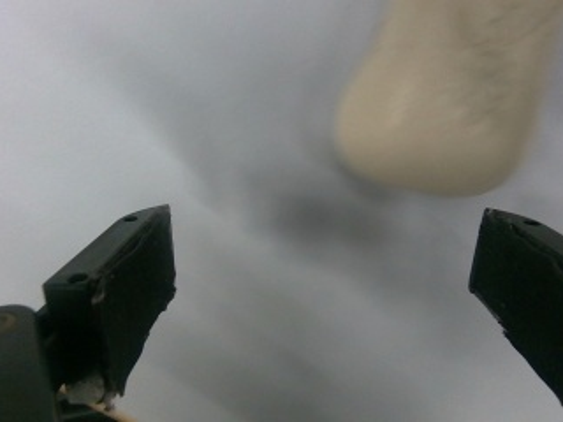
**Question:** Depth estimate for the soap @ (440,97), please. In inches, please.
**Answer:** ~3.5 inches

**Question:** I'd like to know which is nearer the camera: the spot at (449,41) or the spot at (208,153).
**Answer:** The spot at (449,41)

**Question:** Estimate, in the real 3D scene, the distance from the spot at (11,123) to the soap @ (440,97). In inches, please.
**Answer:** ~5.2 inches

